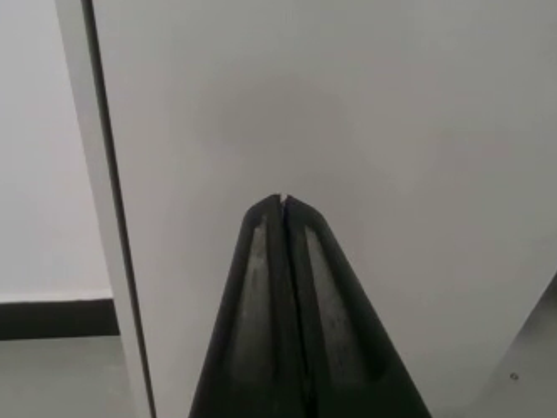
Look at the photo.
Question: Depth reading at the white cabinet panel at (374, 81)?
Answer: 190 mm

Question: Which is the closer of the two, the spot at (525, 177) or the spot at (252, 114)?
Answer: the spot at (252, 114)

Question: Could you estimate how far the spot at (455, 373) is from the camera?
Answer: 337 mm

